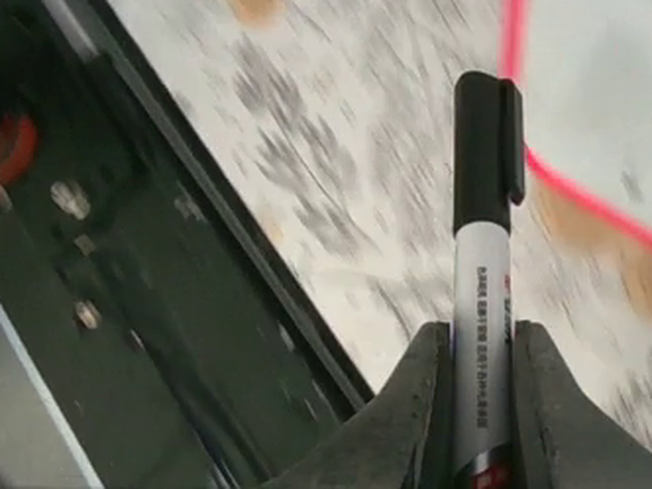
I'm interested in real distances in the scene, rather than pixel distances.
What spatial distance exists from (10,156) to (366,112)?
195 mm

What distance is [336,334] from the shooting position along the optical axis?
34.7 cm

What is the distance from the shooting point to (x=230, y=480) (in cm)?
37.0

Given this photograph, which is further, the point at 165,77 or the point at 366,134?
the point at 165,77

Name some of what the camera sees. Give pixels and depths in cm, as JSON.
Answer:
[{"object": "black-capped marker", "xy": [482, 228], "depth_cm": 15.0}]

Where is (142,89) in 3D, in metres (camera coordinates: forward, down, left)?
(0.412, -0.071, 0.082)

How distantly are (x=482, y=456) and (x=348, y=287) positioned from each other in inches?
10.20

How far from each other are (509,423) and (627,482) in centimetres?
2.0

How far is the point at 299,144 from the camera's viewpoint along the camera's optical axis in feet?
1.187

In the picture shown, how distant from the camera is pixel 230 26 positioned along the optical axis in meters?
0.385

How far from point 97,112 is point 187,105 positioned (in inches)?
1.93

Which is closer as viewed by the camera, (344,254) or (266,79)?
(344,254)

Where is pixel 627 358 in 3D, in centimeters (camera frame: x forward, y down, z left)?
(28.1, 4.0, -10.4)

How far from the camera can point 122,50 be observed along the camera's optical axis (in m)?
0.420

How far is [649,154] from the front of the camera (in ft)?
0.804

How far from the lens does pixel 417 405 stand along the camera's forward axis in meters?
0.102

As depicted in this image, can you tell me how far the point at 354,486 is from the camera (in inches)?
3.10

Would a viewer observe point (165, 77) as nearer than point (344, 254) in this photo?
No
